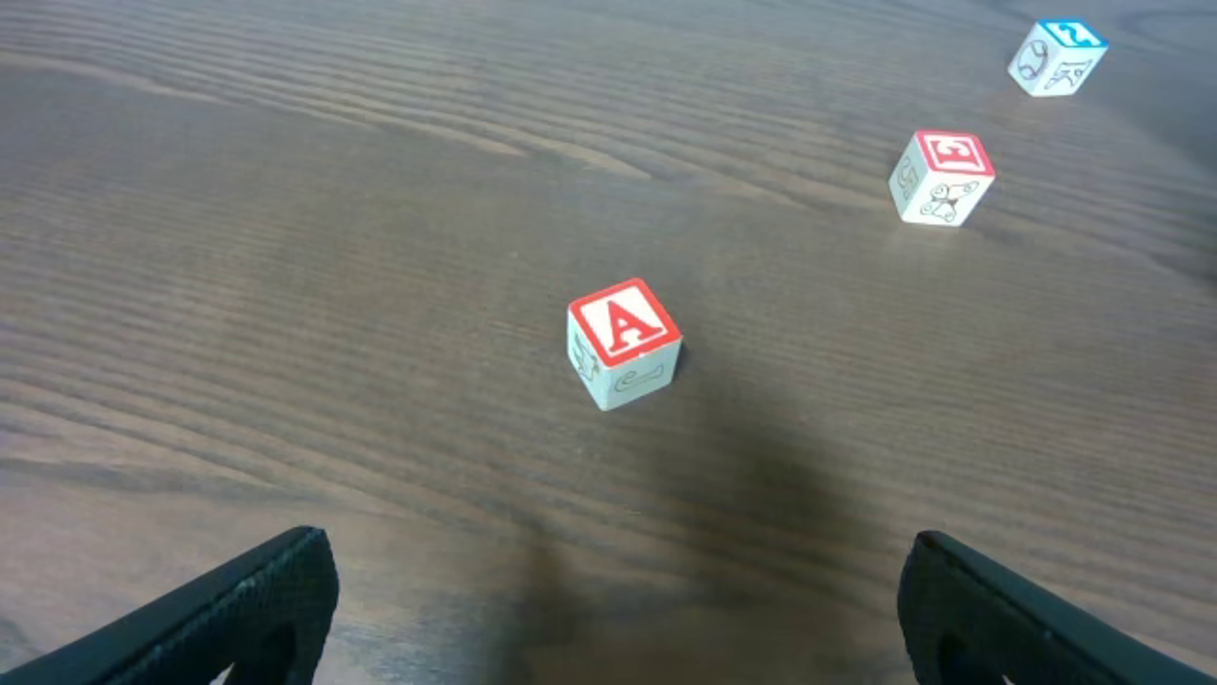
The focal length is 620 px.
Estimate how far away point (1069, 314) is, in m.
0.265
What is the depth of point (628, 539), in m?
0.199
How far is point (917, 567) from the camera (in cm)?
9.0
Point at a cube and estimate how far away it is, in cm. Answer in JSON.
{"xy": [622, 345], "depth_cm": 20.4}
